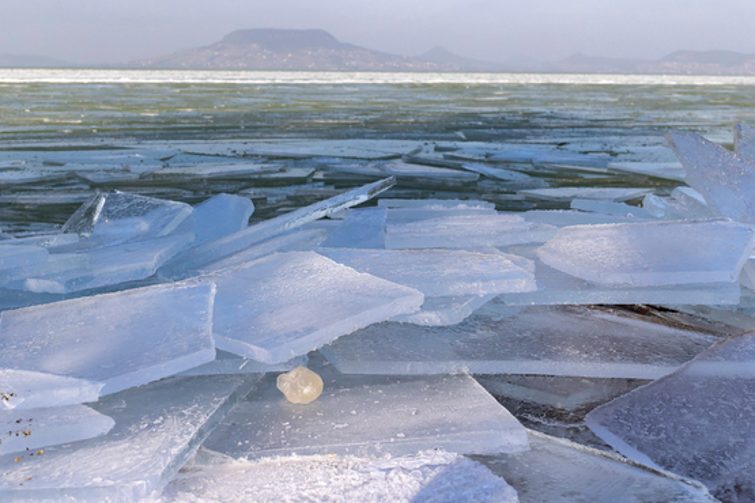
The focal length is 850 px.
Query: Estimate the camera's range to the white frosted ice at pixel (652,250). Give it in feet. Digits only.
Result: 6.3
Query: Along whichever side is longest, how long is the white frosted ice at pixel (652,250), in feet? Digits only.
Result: 1.6
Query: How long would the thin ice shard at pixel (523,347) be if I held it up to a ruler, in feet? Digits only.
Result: 2.6
